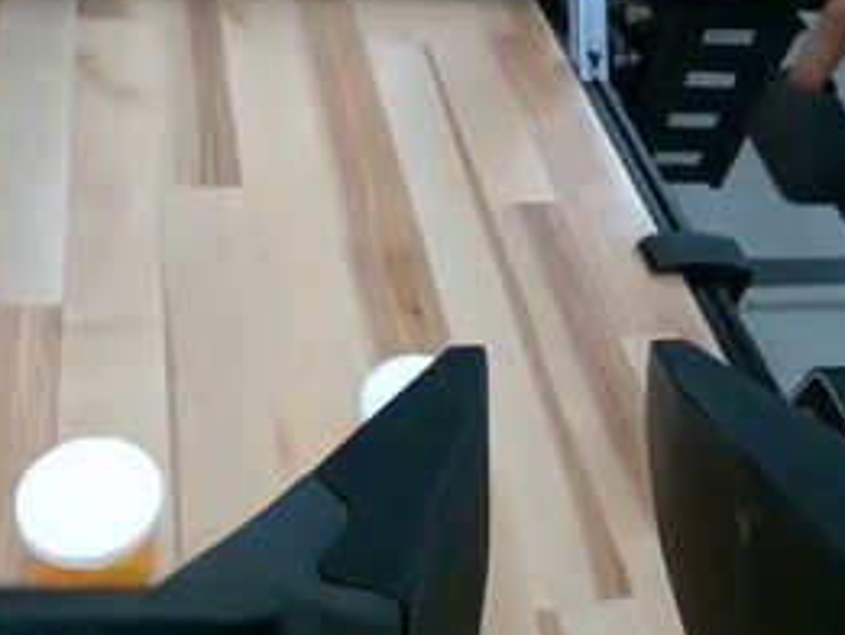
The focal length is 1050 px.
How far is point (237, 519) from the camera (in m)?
0.413
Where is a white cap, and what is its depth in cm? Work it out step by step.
Pixel: (92, 490)
Endpoints: (14, 503), (160, 503)
Size in pixels = 160 - 14 = 146 px
Real size ≈ 4.4 cm
Depth = focal length * real size / size in pixels = 1050 * 4.4 / 146 = 31.6 cm
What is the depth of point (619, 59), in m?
0.842
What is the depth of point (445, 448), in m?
0.080
